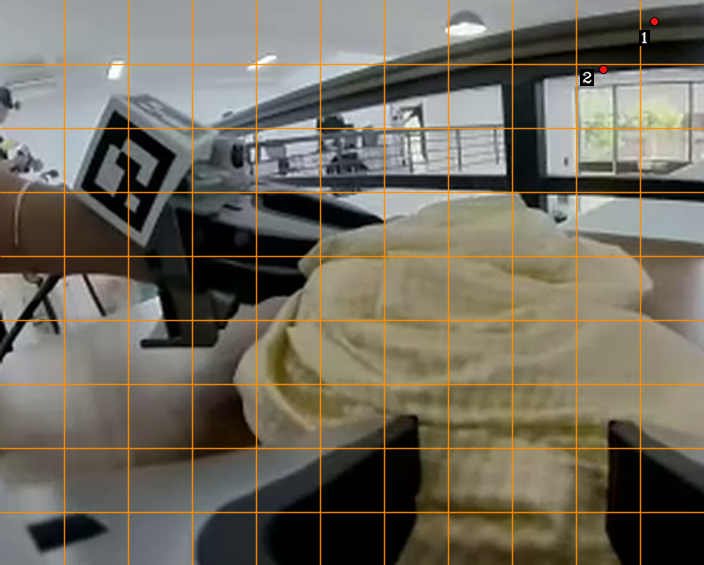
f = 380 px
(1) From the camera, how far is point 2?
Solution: 0.4 metres
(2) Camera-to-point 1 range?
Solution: 0.3 metres
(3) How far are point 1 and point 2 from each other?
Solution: 0.1 metres
